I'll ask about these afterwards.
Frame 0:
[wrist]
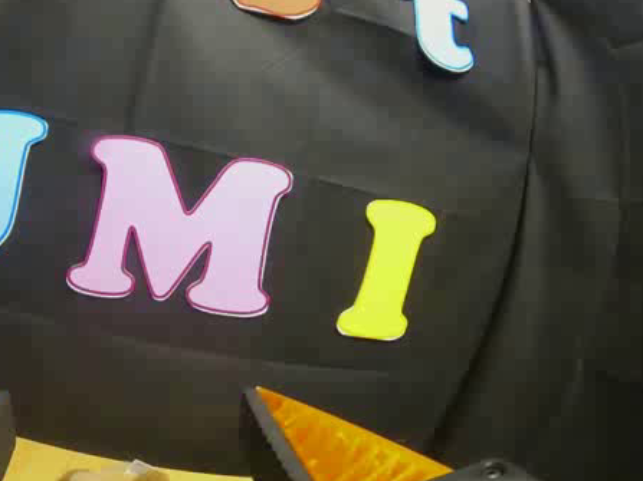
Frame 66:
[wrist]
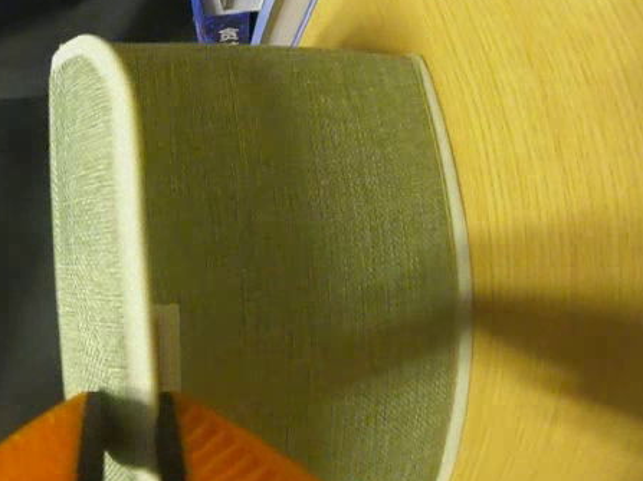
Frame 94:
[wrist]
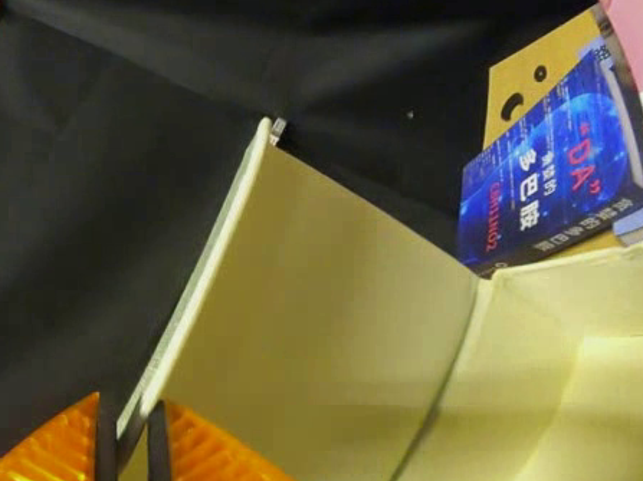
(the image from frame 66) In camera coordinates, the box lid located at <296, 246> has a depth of 17.1 centimeters.
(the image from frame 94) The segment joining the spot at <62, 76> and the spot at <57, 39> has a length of 12.9 centimeters.
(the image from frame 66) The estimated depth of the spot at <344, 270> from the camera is 18.2 centimeters.
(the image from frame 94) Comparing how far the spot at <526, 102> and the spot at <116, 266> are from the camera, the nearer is the spot at <526, 102>.
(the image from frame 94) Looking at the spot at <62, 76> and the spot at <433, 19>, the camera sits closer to the spot at <433, 19>.
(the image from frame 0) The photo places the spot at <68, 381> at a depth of 72.9 centimeters.
